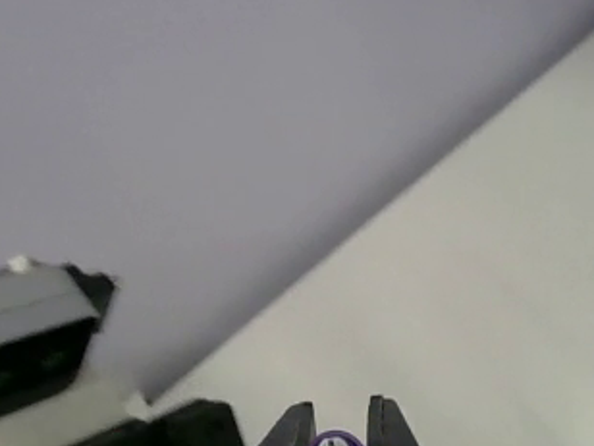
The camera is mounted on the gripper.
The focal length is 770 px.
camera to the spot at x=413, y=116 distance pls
Maybe 72.0 cm.
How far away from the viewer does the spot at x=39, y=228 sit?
The spot at x=39, y=228 sits about 65.5 cm away.
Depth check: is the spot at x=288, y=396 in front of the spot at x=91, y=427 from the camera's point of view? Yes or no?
no
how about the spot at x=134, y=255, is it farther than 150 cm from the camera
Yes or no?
no
